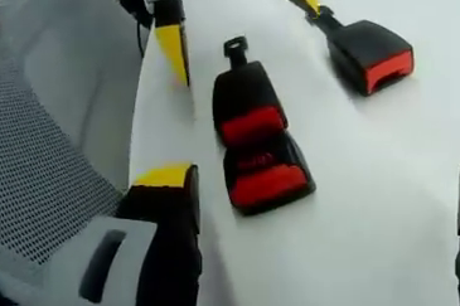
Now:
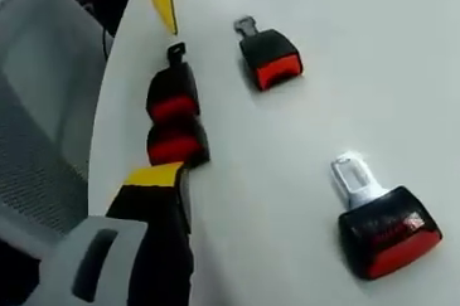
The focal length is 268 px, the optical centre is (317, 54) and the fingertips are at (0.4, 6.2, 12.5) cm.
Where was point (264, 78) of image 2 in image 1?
[373, 79]
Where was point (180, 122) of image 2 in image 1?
[271, 141]
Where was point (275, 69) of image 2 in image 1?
[387, 69]
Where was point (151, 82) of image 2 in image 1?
[214, 86]
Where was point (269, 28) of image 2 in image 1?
[358, 19]
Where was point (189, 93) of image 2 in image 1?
[272, 101]
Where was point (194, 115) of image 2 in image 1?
[283, 128]
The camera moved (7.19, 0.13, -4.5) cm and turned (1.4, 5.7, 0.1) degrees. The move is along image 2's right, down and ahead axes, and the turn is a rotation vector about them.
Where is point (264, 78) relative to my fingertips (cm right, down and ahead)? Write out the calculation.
Match in image 1: (373, 79)
Lens distortion: small
Corrected for the turn = (373, 79) rotated by (-1.4, -5.7, -0.1) degrees = (346, 85)
Disparity in x = 346 - 264 = 82 px
Pixels from centre = 346 - 317 = 29 px
Depth = (focal length * move right - pixels from centre * move ahead) / disparity = (268 * 7.19 - 29 * (-4.5)) / 82 = (1926.92 - (-130.5)) / 82 = 2057.42 / 82 = 25.1 cm
Right of the camera = (x - centre x) * depth / focal length = (264 - 317) * 25.1 / 268 = -5.0 cm
Down from the camera = (y - centre y) * depth / focal length = (78 - 54) * 25.1 / 268 = 2.2 cm
Offset = (right, down, depth) - fingertips = (-5.0, 2.2, 25.1) - (0.4, 6.2, 12.5) = (-5.4, -4.0, 12.6) cm
Would closing now pinch that exact spot? no
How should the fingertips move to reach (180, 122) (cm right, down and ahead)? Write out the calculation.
Match in image 1: (271, 141)
Lens distortion: too large to triangulate
Depth ~ 19.9 cm
Right of the camera ~ -11.5 cm
Down from the camera ~ 5.8 cm
Offset = (right, down, depth) - fingertips = (-11.5, 5.8, 19.9) - (0.4, 6.2, 12.5) = (-11.9, -0.4, 7.4) cm
Would closing now pinch that exact spot? no
